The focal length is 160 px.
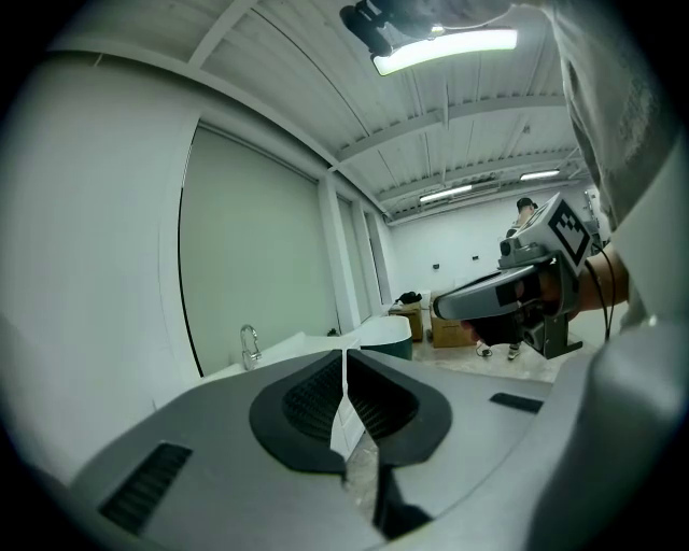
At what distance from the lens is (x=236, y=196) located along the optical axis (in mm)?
1015

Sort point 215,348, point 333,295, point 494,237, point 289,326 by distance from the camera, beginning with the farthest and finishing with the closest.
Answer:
point 494,237, point 333,295, point 289,326, point 215,348

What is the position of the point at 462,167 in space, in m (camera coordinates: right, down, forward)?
(2.418, -2.199, 2.576)

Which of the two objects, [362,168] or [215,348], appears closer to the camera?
[215,348]

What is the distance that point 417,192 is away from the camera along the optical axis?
321.5 centimetres

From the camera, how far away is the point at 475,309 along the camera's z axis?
5.09 inches

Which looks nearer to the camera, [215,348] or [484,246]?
[215,348]

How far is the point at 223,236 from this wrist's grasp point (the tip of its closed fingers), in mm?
1179

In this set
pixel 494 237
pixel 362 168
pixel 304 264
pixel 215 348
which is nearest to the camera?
pixel 215 348

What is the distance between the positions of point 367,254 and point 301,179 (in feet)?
5.41

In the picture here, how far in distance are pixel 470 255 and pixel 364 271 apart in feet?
11.43

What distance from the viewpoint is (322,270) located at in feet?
6.07

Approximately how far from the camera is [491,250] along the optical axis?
3.71 m

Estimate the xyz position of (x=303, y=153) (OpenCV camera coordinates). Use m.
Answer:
(-0.468, -1.343, 1.544)

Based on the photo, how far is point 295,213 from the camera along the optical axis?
1.60m

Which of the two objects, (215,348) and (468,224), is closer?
(215,348)

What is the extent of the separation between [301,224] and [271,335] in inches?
44.66

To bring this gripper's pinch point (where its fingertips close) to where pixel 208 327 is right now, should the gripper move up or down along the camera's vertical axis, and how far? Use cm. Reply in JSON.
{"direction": "down", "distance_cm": 25.5}

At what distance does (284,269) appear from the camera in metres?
1.36

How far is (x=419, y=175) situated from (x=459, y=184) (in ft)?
4.14

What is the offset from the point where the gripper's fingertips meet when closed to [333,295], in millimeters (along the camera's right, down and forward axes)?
(-153, 212, 1853)

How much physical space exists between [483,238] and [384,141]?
4157mm

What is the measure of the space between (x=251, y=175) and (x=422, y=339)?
116.44 inches

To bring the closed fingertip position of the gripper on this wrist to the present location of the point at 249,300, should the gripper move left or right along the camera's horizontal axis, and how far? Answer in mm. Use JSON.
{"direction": "left", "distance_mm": 665}

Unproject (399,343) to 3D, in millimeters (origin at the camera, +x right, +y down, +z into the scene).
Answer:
(406, 521, 1118)

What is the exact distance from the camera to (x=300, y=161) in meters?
1.58

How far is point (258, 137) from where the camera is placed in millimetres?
1087
